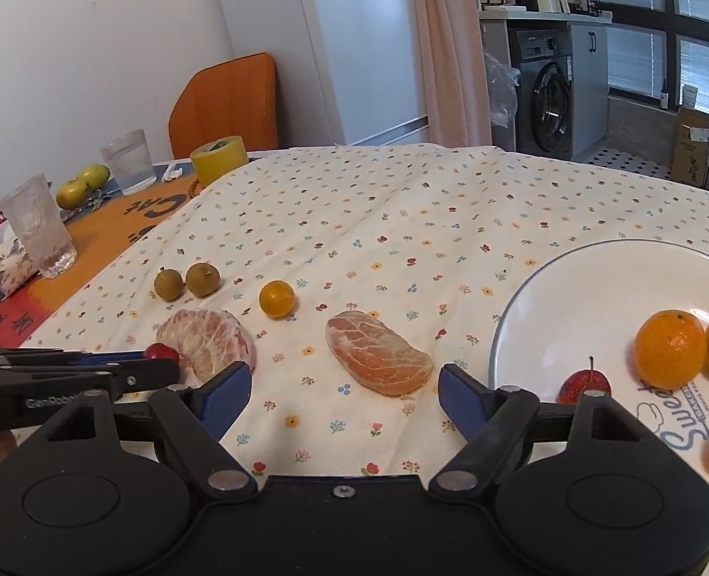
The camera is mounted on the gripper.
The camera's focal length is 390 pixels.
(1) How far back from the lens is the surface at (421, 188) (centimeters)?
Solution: approximately 35.5 cm
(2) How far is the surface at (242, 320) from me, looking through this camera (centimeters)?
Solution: approximately 26.3 cm
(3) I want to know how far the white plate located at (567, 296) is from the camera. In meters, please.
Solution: approximately 0.188 m
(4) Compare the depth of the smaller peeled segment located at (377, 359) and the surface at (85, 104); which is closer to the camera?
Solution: the smaller peeled segment located at (377, 359)
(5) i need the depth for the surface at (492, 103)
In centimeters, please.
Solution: approximately 124.8 cm
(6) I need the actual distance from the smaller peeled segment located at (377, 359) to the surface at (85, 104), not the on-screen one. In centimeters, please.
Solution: approximately 126.3 cm
